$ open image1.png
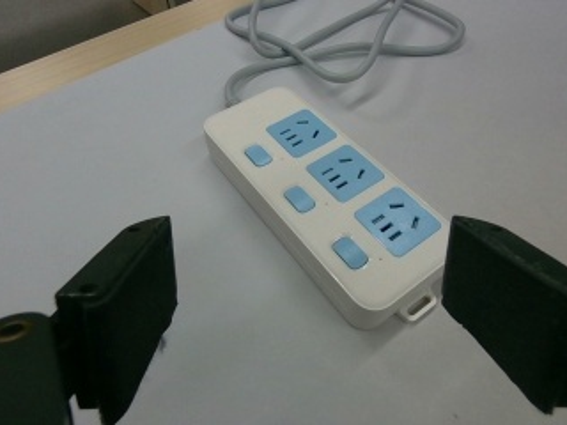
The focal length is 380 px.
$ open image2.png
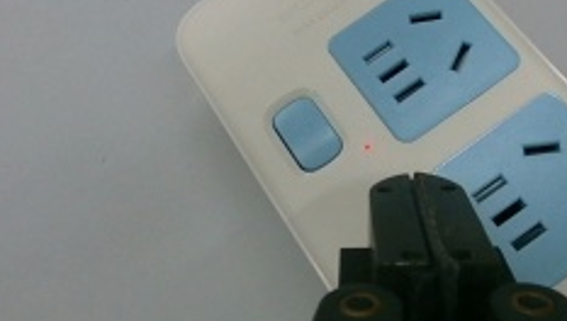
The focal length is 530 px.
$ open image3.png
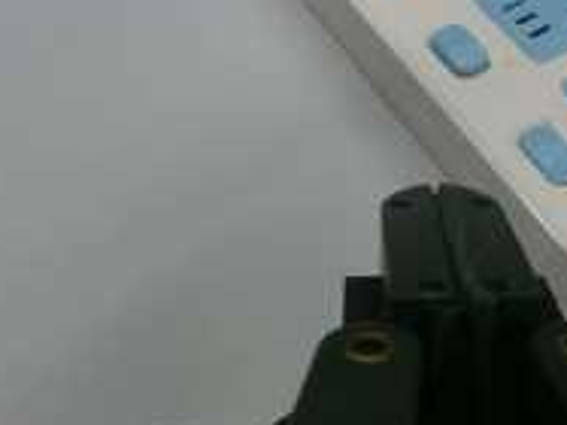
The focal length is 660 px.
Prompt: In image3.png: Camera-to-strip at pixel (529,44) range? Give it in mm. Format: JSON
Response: {"estimate_mm": 184}

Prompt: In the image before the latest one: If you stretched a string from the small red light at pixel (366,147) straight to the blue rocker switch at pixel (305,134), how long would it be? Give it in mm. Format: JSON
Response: {"estimate_mm": 15}

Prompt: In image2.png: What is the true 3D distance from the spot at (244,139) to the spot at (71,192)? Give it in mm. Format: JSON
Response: {"estimate_mm": 71}

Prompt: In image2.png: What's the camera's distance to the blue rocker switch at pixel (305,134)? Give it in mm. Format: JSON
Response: {"estimate_mm": 125}

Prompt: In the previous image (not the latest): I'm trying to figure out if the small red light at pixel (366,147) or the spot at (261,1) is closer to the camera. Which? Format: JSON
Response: {"estimate": "small red light at pixel (366,147)"}

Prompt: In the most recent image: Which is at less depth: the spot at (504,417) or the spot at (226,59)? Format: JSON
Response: {"estimate": "spot at (504,417)"}

